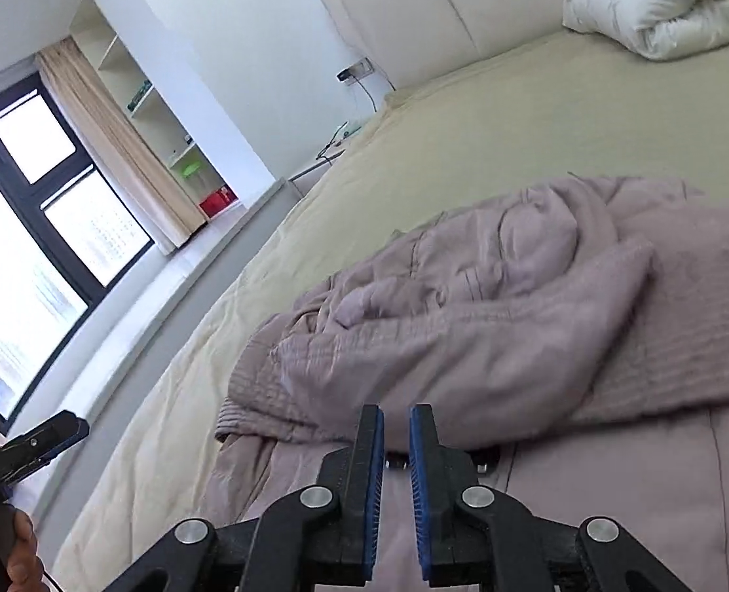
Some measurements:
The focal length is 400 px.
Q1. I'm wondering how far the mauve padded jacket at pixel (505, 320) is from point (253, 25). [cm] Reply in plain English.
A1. Straight-line distance, point (253, 25) to the mauve padded jacket at pixel (505, 320): 256.5 centimetres.

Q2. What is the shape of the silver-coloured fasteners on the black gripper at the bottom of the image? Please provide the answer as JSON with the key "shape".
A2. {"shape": "round"}

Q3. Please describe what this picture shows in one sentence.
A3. A black gripper with blue-edged jaws is positioned before a mauve garment laid on a bed, in a bright room with a window, a beige curtain and wall shelves, while part of another black device and a hand appear at the left edge.

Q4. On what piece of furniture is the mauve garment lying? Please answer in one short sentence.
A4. The mauve garment is lying on a bed.

